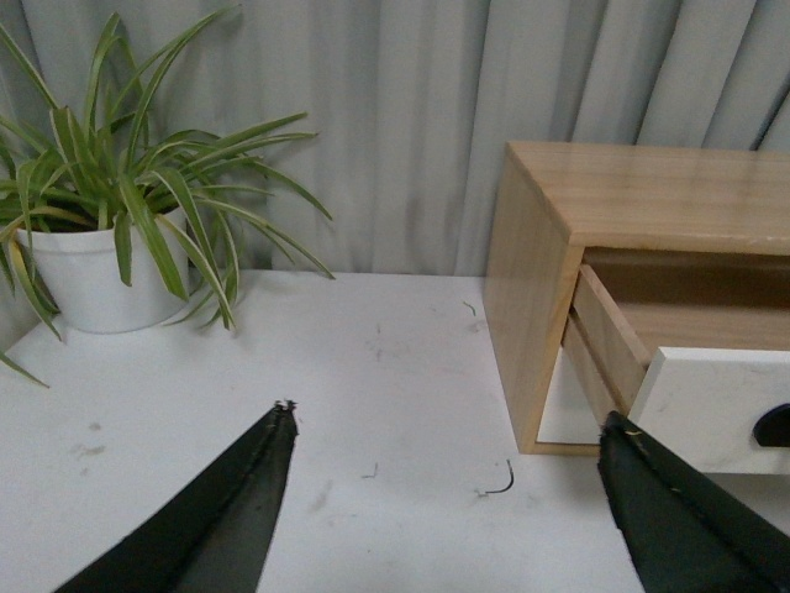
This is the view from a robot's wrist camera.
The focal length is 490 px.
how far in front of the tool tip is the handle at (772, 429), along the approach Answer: 10.0 centimetres
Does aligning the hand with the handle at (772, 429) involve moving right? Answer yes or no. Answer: yes
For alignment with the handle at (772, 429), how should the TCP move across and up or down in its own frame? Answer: right: 17.8 centimetres, down: 10.5 centimetres
